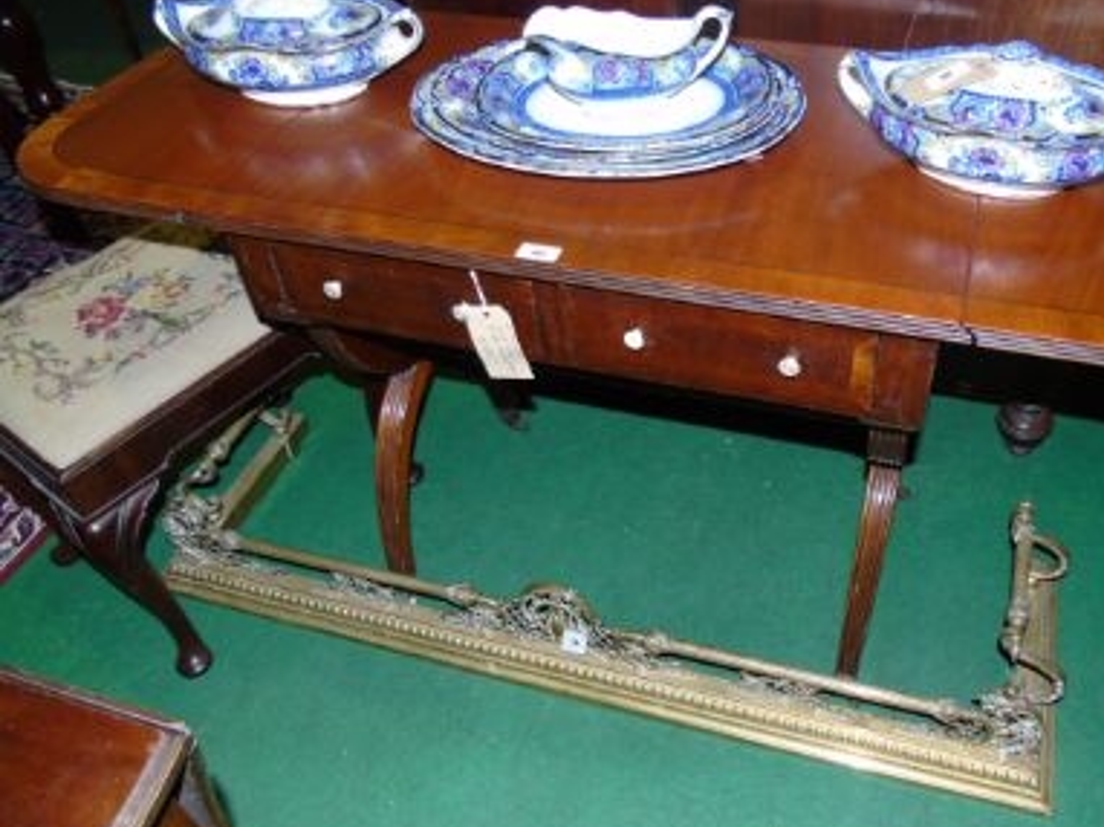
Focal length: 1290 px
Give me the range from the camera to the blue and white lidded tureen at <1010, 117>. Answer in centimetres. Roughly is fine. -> 125 centimetres
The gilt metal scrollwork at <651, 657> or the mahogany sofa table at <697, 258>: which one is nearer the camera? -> The mahogany sofa table
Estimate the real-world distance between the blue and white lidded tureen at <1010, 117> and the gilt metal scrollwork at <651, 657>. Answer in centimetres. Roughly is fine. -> 85 centimetres
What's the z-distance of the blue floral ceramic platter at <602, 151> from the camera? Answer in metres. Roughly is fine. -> 1.32 metres
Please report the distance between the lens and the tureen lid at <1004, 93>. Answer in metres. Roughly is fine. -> 1.27 metres
